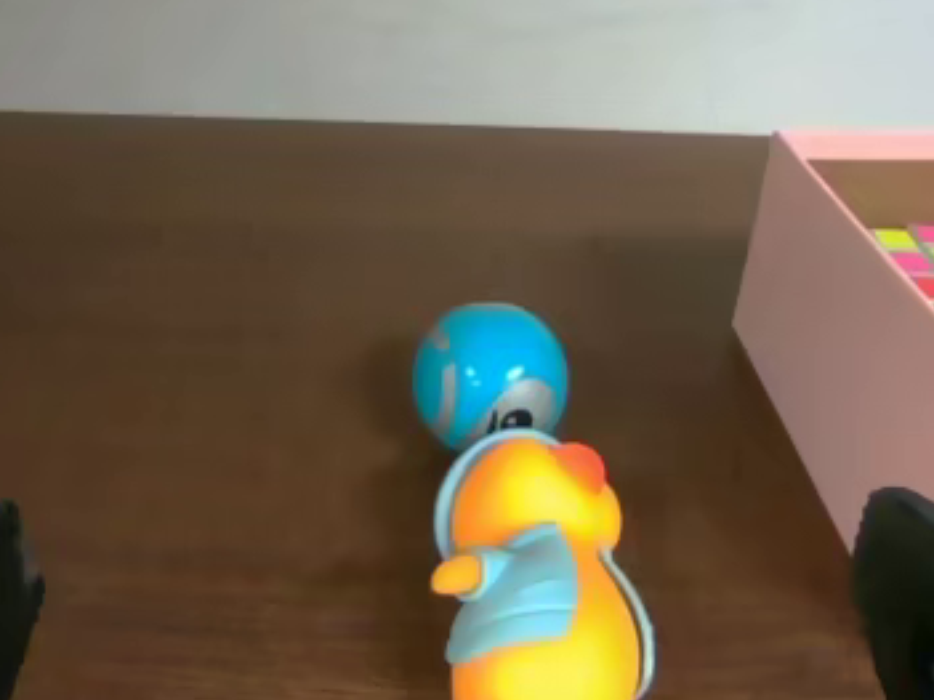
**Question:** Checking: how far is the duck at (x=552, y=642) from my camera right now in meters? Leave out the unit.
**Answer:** 0.221

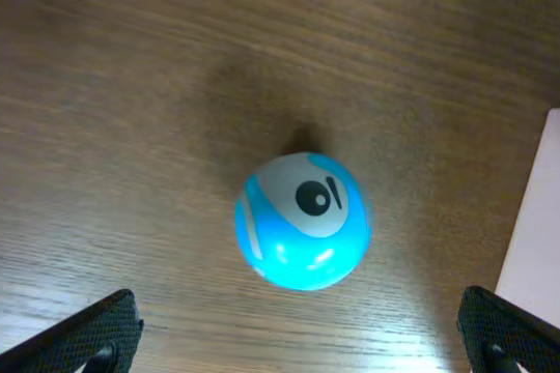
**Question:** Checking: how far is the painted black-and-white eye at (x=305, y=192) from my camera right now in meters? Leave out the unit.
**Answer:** 0.125

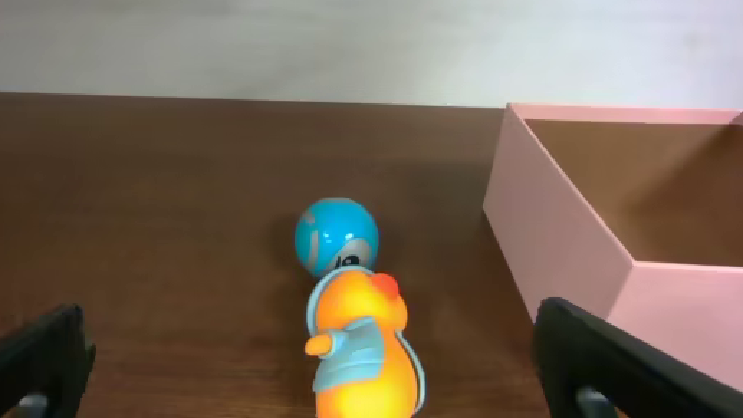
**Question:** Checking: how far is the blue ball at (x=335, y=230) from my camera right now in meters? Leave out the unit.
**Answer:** 0.314

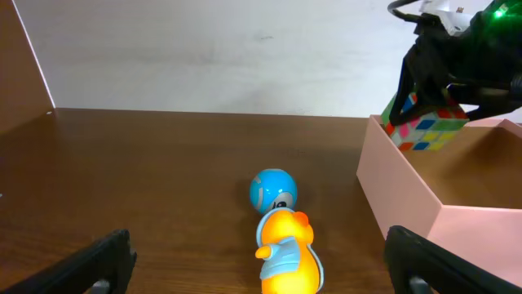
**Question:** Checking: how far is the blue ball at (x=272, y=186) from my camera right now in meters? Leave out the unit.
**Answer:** 0.314

